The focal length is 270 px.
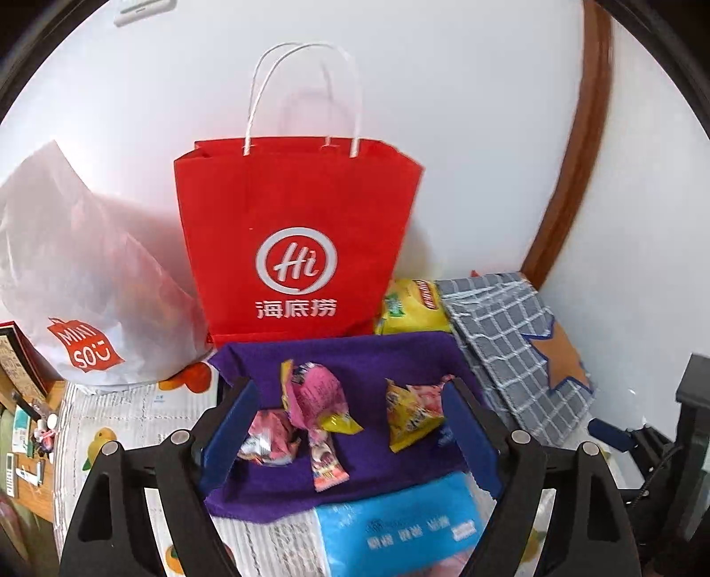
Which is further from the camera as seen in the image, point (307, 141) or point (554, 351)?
point (554, 351)

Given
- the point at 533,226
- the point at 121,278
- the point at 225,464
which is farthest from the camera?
the point at 533,226

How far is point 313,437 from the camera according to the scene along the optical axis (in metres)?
0.273

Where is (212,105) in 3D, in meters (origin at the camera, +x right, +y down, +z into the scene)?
(-0.162, -0.239, 0.225)

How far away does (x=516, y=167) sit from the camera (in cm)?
40.0

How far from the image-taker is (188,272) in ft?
1.176

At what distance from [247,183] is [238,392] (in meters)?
0.181

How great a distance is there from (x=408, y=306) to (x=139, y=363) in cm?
38.8

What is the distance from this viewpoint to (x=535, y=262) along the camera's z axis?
21.76 inches

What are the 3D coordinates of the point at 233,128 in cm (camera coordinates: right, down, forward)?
(-14.0, -21.6, 25.5)

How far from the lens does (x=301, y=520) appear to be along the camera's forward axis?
0.215 metres

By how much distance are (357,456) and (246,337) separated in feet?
0.659

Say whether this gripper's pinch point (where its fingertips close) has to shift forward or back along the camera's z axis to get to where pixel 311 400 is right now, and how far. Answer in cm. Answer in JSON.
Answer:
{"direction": "forward", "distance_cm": 11.5}

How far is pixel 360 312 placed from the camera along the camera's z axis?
1.142 feet

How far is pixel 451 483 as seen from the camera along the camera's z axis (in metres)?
0.214

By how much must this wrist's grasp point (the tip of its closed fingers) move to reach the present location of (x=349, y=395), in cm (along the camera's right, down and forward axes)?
(-0.1, 7.7, 20.8)

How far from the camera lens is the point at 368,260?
29.4 centimetres

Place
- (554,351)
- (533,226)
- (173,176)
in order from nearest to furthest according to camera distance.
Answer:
(173,176) < (554,351) < (533,226)

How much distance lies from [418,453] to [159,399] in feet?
1.100

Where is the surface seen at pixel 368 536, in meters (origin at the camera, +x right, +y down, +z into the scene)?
(0.016, 0.193, 0.170)

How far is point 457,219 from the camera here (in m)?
0.449

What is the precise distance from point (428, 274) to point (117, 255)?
505 mm

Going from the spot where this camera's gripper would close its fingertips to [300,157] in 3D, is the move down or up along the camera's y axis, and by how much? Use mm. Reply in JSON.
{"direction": "up", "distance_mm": 160}

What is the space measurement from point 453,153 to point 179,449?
0.465 m

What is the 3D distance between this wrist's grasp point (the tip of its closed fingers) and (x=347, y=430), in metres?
0.166

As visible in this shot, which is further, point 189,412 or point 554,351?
point 554,351
